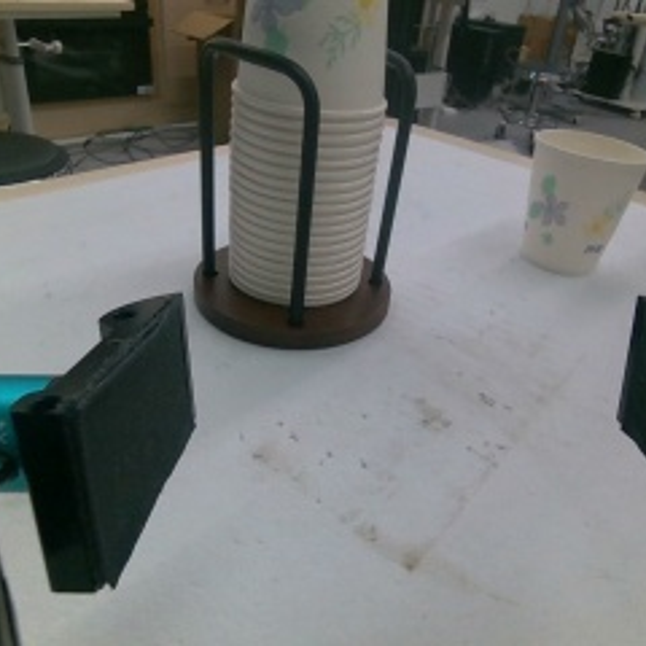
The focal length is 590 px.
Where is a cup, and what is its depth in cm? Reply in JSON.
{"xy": [590, 168], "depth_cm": 35.2}
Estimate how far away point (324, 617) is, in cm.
17.3
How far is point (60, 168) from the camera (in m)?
1.09
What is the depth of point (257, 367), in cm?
27.3
